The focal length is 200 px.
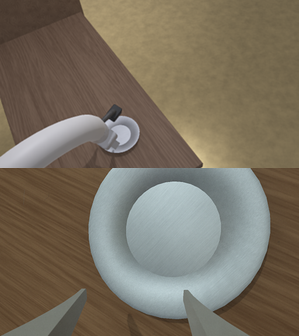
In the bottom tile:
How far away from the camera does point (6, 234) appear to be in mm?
225

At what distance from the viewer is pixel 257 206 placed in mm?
143

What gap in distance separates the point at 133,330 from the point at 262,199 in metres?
0.150

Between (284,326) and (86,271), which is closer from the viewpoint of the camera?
(284,326)

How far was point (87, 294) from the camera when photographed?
0.644ft

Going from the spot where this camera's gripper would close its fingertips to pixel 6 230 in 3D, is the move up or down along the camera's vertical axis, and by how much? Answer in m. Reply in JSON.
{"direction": "up", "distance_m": 0.052}

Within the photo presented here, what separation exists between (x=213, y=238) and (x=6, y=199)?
0.741 ft

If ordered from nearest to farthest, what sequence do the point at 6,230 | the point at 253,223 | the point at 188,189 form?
the point at 253,223, the point at 188,189, the point at 6,230

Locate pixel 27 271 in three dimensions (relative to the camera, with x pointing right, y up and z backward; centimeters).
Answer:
(-13.1, -2.1, -21.6)

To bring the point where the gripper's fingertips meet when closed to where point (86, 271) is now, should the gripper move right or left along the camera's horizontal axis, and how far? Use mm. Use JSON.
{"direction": "left", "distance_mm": 52}

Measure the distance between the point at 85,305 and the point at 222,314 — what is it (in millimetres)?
127

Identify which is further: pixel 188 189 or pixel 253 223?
pixel 188 189

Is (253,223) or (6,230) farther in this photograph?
(6,230)

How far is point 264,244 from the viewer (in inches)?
5.57

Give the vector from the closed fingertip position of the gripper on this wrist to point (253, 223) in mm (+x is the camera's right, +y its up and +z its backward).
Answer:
(85, 49, -11)

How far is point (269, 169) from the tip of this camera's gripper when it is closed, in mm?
137

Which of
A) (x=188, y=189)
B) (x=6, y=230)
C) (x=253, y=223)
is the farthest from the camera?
(x=6, y=230)

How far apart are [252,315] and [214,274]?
0.044 metres

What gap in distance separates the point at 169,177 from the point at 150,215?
35 millimetres

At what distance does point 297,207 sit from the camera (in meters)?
0.148

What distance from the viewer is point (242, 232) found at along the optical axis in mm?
148

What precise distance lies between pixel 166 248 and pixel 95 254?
0.063 m

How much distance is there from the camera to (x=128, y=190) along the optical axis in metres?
0.175

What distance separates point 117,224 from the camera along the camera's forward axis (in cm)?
17.9

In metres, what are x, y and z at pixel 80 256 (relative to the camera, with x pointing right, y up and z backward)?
(-0.068, -0.004, -0.199)

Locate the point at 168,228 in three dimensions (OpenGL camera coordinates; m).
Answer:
(0.016, 0.020, -0.171)

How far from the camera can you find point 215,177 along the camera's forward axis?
15.4 cm
